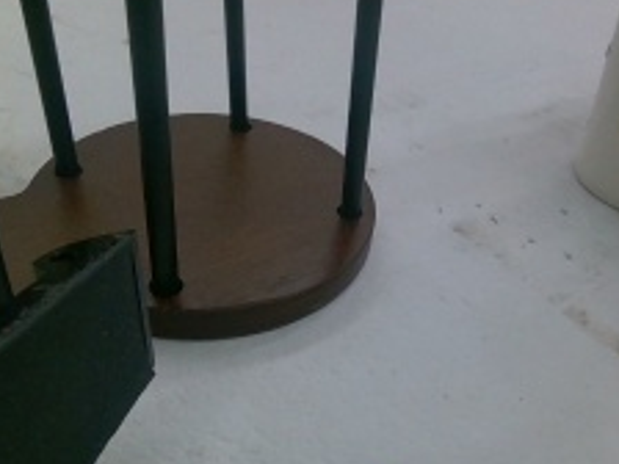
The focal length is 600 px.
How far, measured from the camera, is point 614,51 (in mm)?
217

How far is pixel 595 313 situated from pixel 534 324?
0.077 ft

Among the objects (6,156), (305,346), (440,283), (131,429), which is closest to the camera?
(131,429)

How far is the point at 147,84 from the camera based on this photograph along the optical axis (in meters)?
0.122

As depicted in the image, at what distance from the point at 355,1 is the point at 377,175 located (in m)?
0.225

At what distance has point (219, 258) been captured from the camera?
0.173 m

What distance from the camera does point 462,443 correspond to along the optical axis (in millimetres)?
142

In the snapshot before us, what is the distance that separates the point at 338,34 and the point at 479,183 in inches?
6.40

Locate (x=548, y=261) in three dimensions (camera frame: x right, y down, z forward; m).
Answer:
(0.084, 0.010, 0.202)

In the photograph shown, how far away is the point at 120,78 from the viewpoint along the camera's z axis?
283 mm

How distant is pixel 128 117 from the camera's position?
0.254m

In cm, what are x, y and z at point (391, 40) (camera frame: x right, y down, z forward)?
(5.1, -11.6, 36.4)

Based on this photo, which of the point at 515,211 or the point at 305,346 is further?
the point at 515,211

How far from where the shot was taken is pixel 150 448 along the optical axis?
0.445 ft

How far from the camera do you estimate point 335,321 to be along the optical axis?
17.1 centimetres

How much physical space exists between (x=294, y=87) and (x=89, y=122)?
0.096 m

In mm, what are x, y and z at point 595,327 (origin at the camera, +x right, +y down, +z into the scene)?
(89, 30, 177)

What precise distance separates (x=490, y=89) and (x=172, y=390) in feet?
0.801

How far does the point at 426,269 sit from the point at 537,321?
0.039 meters

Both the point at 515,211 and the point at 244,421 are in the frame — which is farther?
the point at 515,211

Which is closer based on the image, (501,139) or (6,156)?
(6,156)

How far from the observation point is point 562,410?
15.1 cm

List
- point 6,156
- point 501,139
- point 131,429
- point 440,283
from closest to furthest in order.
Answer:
1. point 131,429
2. point 440,283
3. point 6,156
4. point 501,139
